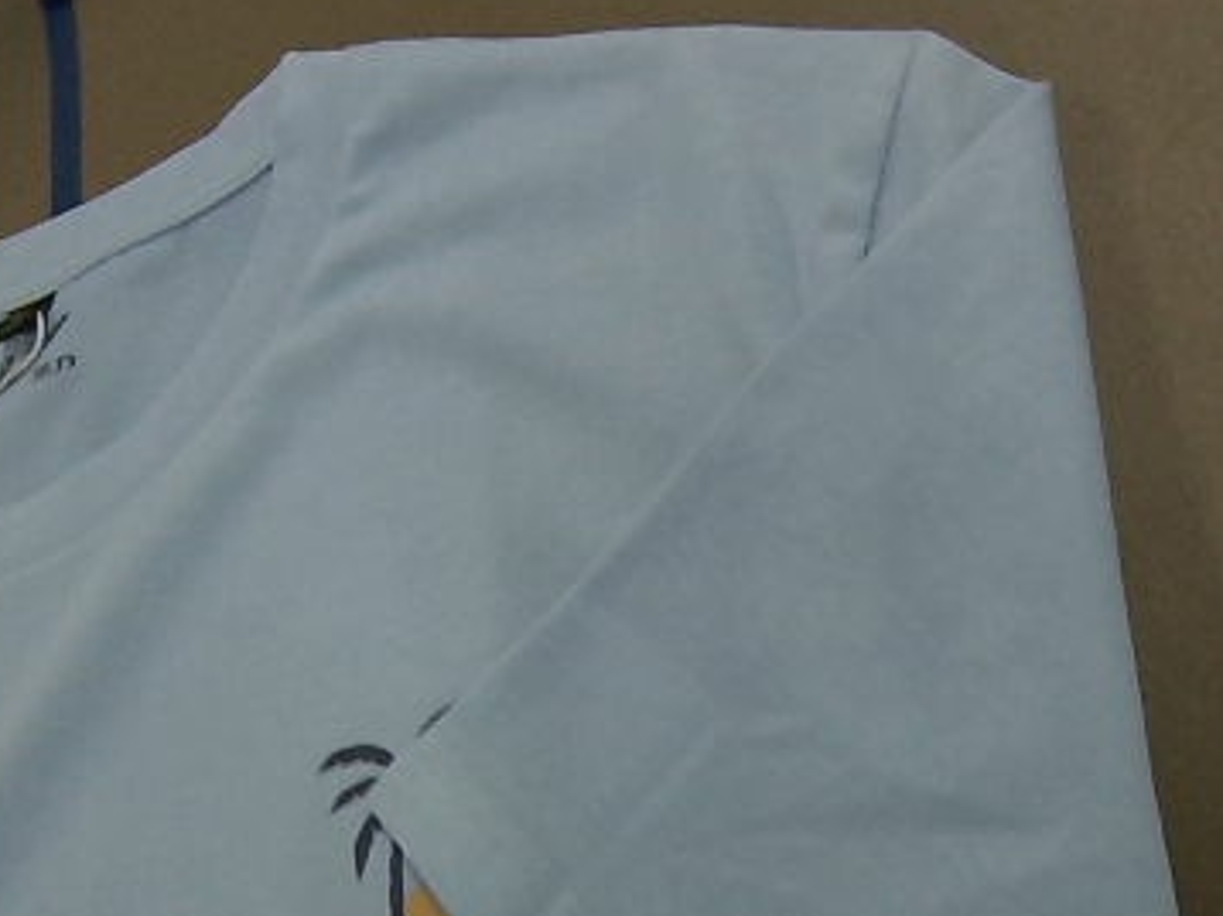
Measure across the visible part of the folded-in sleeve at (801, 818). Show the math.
Real span ≈ 13.7 cm
Opposite edges: (425, 876), (1145, 766)
Span in the image = √((1145 - 425)² + (876 - 766)²) = 728 px
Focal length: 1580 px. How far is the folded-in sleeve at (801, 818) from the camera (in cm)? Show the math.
Distance from the camera = focal length × real span / span in the image = 1580 × 13.7 / 728 = 29.7 cm
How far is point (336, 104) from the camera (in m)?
0.38
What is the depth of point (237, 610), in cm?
35.1
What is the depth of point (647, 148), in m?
0.34
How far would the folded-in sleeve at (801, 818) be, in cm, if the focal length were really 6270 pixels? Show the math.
Distance from the camera = focal length × real span / span in the image = 6270 × 13.7 / 728 = 118.0 cm
